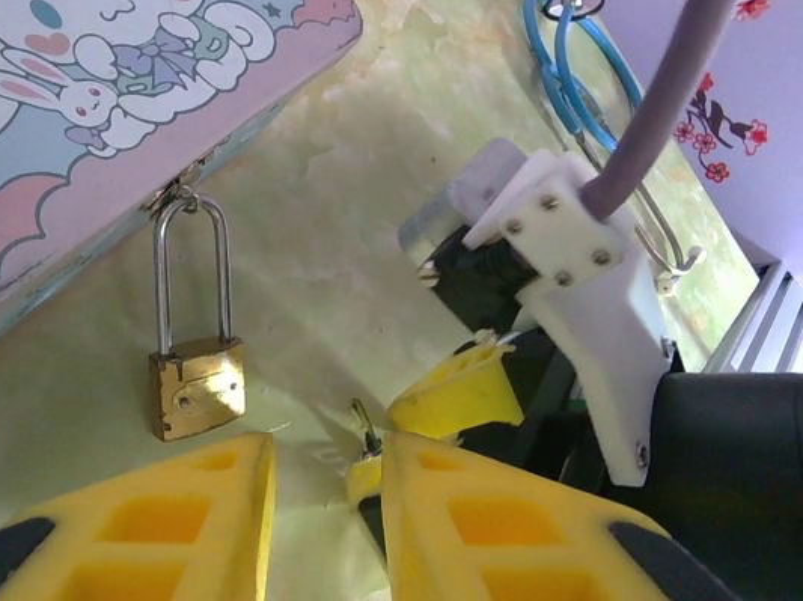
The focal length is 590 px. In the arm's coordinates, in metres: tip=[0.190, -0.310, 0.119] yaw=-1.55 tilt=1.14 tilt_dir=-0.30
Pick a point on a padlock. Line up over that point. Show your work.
Padlock: at (195, 374)
Spot straight below the gripper: (123, 492)
Error right in the picture ~ 0.009 m
Error up in the picture ~ 0.032 m
Picture right, in the arm's axes = (cos(yaw), sin(yaw)) = (cos(-1.55), sin(-1.55)) = (0.021, -1.000)
Picture up, in the arm's axes = (-sin(yaw), cos(yaw)) = (1.000, 0.021)
Move = error right * picture right + error up * picture up = 0.009 * (0.021, -1.000) + 0.032 * (1.000, 0.021) = (0.032, -0.008) m
Goal = tip + move = (0.190, -0.310) + (0.032, -0.008) = (0.222, -0.318) m
Distance to move = sqrt(0.032**2 + (-0.008)**2) = 0.033 m
Lined up already (within 0.02 m)? 0.033 >= 0.02, so no
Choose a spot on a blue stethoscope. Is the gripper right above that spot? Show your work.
Blue stethoscope: at (573, 103)
Spot straight below the gripper: (123, 492)
Error right in the picture ~ 0.262 m
Error up in the picture ~ 0.275 m
Picture right, in the arm's axes = (cos(yaw), sin(yaw)) = (cos(-1.55), sin(-1.55)) = (0.021, -1.000)
Picture up, in the arm's axes = (-sin(yaw), cos(yaw)) = (1.000, 0.021)
Move = error right * picture right + error up * picture up = 0.262 * (0.021, -1.000) + 0.275 * (1.000, 0.021) = (0.281, -0.256) m
Goal = tip + move = (0.190, -0.310) + (0.281, -0.256) = (0.471, -0.566) m
Distance to move = sqrt(0.281**2 + (-0.256)**2) = 0.380 m
Lined up (within 0.02 m)? 0.380 >= 0.02, so no
